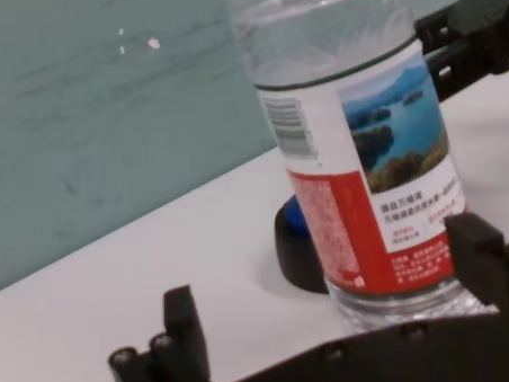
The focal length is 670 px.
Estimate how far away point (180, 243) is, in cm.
46.7
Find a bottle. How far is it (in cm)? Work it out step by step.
Pixel: (331, 51)
Endpoints: (267, 114), (426, 67)
Size in pixels = sqrt((426 - 267)^2 + (114 - 67)^2) = 166 px
Physical size: about 5.9 cm
Distance = focal length * physical size / size in pixels = 670 * 5.9 / 166 = 23.8 cm
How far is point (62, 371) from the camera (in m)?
0.370
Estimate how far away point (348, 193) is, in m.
0.250
